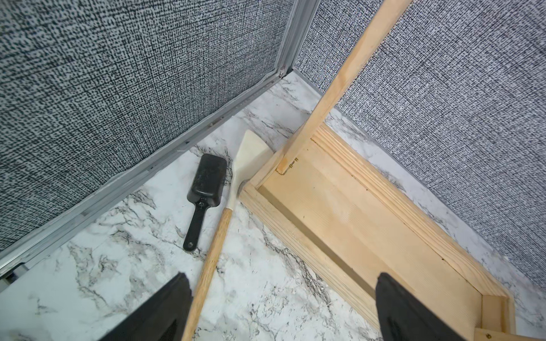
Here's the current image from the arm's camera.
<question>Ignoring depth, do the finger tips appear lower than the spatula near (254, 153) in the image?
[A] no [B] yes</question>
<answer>[B]</answer>
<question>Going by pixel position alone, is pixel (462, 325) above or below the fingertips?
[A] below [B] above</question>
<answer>[A]</answer>
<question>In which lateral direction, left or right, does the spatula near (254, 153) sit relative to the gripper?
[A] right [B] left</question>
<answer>[B]</answer>
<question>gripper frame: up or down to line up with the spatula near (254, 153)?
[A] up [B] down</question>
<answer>[B]</answer>
